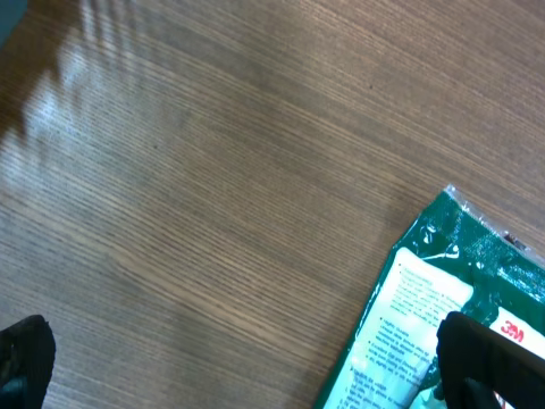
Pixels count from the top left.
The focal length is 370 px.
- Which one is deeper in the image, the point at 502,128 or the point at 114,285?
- the point at 502,128
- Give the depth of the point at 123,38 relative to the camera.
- 20.9 centimetres
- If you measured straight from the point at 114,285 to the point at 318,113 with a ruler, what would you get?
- 15.8 centimetres
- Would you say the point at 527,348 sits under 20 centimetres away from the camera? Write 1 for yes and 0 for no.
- 0
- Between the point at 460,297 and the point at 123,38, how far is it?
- 25.5 centimetres
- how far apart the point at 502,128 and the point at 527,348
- 14.2 centimetres
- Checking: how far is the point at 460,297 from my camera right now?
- 23.3 centimetres
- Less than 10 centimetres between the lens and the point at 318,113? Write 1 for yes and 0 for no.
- 0
